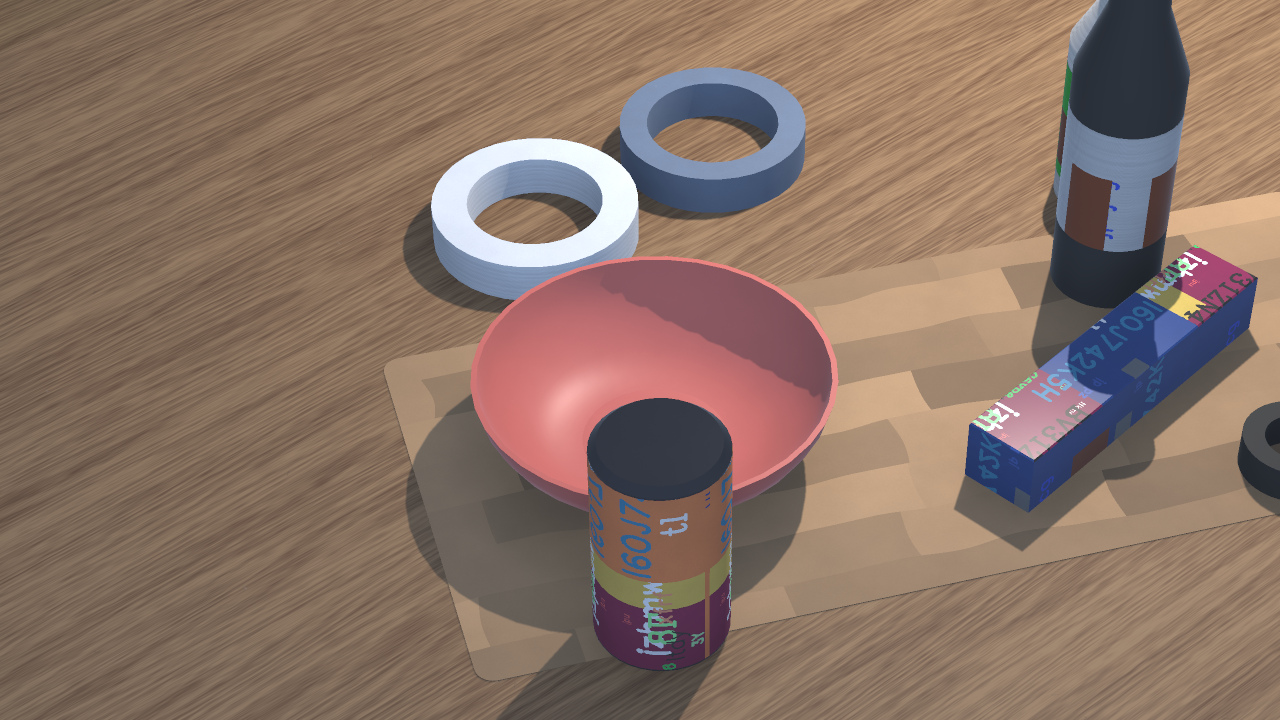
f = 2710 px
(1) In this picture, how far from the camera is the bowl at (648, 351)? In meters, please. Answer in JSON.
Solution: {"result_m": 1.44}
(2) the box at (1109, 378) further than 1.1 m from cam
Answer in JSON.
Solution: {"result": true}
(3) Camera-to-point (651, 613) range? In meters, please. Answer in JSON.
Solution: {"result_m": 1.25}
(4) Point (463, 680) and point (742, 209): which is further from the camera? Answer in JSON.
Solution: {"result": "point (742, 209)"}
(5) Looking at this photo, what's the depth of point (1184, 134)? In meters, please. Answer in JSON.
Solution: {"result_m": 1.59}
(6) How far is point (1003, 404) from me, looking through this camera? In meters, please. Answer in JSON.
Solution: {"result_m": 1.36}
